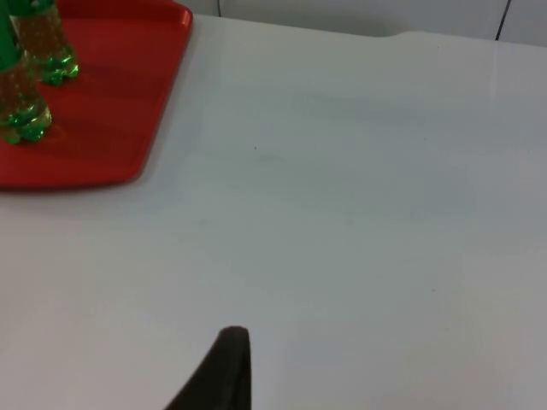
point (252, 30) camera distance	29.2 inches
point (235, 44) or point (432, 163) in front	point (432, 163)
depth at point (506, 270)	18.3 inches
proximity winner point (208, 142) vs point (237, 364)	point (237, 364)
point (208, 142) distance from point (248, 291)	8.1 inches
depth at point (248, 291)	17.9 inches
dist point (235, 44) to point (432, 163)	12.9 inches
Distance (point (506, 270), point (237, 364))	16.8 inches
